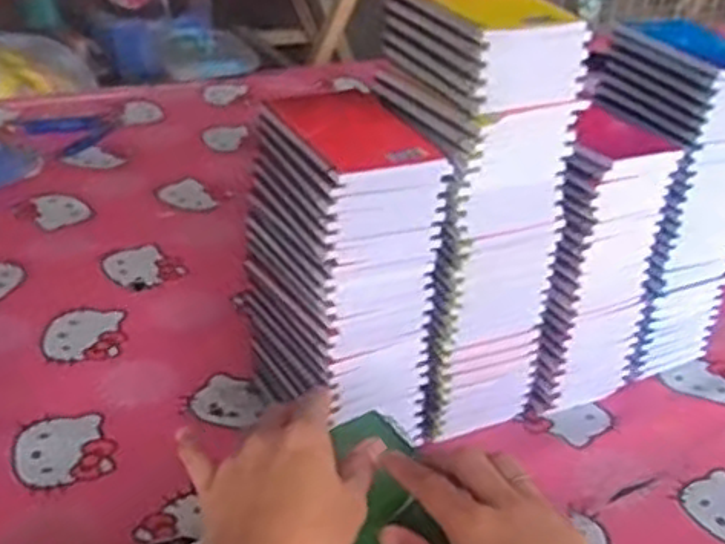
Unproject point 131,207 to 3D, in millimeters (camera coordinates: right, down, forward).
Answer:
(-265, -74, 1081)

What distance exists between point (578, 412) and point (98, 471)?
0.404 metres

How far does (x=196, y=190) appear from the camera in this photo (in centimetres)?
113.3

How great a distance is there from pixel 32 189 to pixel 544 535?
2.698 ft

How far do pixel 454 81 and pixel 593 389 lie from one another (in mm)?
340

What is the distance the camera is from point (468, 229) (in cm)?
66.1

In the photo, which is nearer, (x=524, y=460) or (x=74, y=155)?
(x=524, y=460)

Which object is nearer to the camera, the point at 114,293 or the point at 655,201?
the point at 655,201

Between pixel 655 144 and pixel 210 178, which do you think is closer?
pixel 655 144

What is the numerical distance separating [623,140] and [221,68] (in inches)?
77.43

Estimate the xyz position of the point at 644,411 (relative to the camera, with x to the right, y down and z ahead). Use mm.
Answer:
(251, 124, 819)

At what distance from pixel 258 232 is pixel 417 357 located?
0.513 ft

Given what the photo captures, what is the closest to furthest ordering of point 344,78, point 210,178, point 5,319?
1. point 5,319
2. point 210,178
3. point 344,78

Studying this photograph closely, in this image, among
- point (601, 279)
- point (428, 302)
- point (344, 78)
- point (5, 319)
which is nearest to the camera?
point (428, 302)

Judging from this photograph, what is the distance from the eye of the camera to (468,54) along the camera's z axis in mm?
613

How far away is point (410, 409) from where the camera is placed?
74.4 cm

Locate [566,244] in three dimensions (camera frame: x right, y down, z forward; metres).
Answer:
(0.160, -0.022, 0.725)

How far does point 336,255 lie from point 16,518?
0.299m

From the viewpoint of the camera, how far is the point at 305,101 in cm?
68.0

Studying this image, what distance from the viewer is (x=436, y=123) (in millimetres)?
660

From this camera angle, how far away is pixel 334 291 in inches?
25.32

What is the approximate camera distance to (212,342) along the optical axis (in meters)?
0.865

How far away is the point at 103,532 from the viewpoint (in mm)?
664
